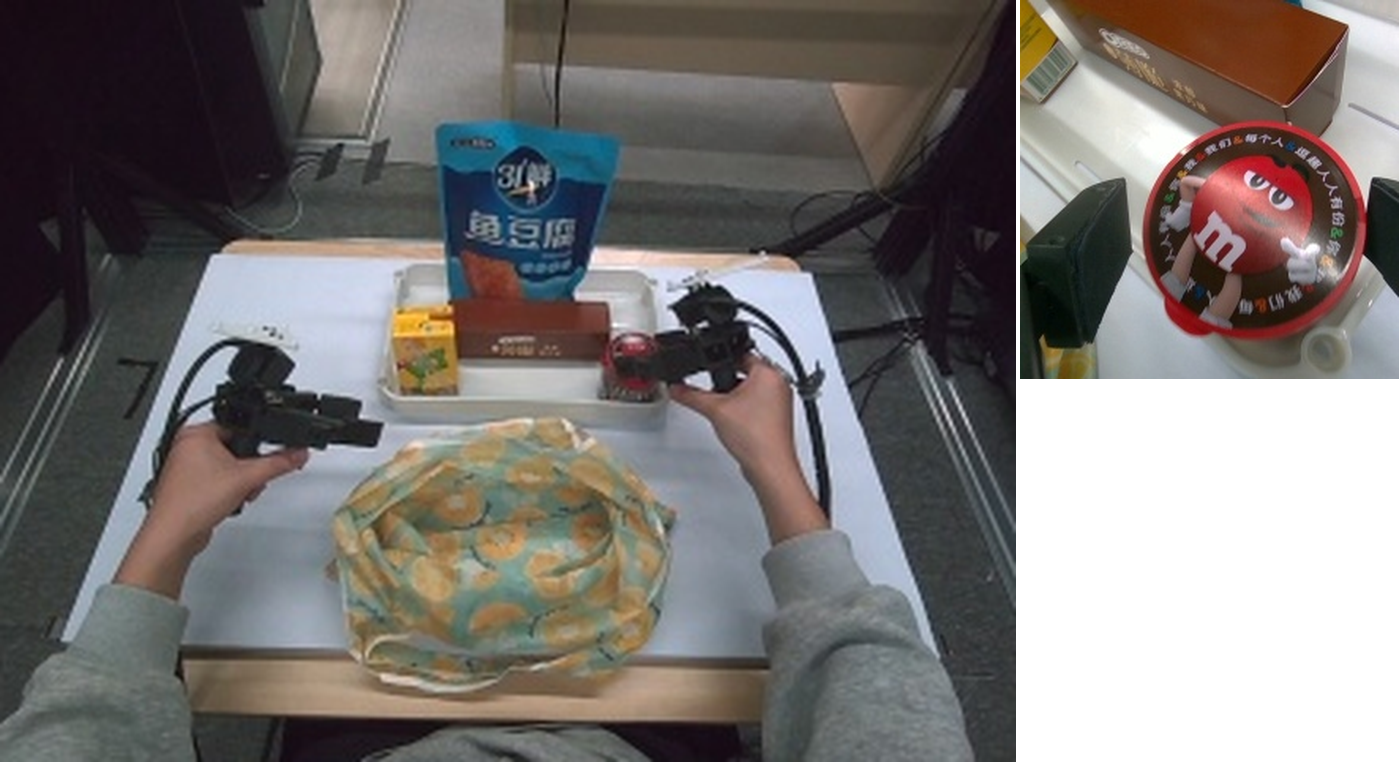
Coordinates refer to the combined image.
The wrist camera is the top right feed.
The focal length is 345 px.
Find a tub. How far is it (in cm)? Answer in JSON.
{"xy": [1253, 229], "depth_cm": 8.4}
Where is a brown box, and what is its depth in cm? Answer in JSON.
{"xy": [1210, 48], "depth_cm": 15.1}
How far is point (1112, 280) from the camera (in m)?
0.083
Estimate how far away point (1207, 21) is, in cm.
15.8
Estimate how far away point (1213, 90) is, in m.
0.162
